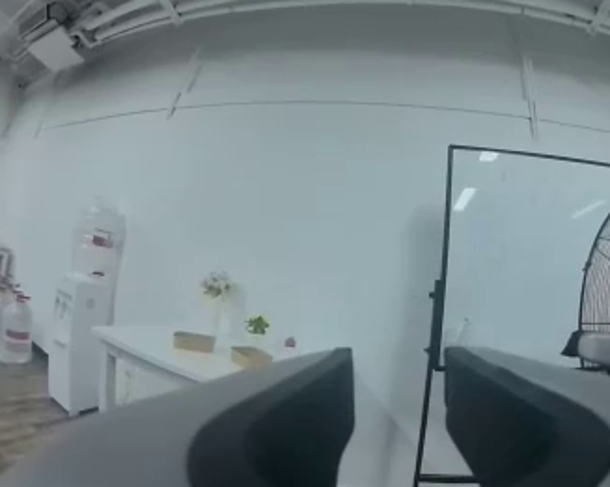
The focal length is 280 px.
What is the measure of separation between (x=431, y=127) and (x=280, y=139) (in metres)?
0.903

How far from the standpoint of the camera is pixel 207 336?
123.6 centimetres

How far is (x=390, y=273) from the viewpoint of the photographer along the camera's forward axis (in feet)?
4.325

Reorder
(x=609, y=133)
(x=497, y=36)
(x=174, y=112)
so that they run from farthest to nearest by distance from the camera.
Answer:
(x=174, y=112), (x=497, y=36), (x=609, y=133)

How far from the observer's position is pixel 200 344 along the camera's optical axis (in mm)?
1126

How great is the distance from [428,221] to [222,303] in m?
1.168

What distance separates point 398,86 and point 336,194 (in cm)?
80.5

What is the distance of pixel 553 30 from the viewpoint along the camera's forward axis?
1220mm

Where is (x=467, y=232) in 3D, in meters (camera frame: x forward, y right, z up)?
(0.946, 0.607, 0.035)

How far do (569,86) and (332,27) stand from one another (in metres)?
1.792

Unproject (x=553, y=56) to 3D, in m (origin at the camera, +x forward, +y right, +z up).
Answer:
(1.195, 1.645, 1.333)

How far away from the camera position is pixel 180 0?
169.8 cm

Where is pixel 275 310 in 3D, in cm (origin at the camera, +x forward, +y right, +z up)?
(147.8, -15.7, -34.0)

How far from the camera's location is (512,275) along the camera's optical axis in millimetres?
859

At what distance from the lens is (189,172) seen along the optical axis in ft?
6.092

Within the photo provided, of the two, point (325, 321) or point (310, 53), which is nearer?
point (325, 321)

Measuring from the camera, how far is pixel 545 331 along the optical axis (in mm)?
780

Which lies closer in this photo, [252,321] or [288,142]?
[252,321]

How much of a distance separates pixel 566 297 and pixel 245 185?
1710 millimetres

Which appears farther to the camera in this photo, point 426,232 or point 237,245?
point 237,245

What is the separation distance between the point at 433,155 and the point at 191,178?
1500mm

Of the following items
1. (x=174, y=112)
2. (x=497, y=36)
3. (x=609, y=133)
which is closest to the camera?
(x=609, y=133)

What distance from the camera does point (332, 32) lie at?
1.779m
